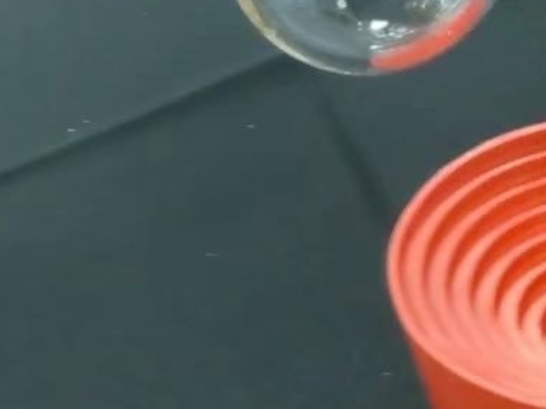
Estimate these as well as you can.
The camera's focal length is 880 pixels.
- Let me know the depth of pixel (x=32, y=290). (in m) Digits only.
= 0.347
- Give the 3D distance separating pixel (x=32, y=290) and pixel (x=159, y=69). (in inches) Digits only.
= 6.3
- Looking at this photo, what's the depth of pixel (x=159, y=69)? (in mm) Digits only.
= 461
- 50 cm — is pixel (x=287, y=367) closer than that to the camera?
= Yes
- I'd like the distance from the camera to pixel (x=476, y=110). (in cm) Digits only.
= 34.8
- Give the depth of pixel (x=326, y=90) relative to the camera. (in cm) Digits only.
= 39.4
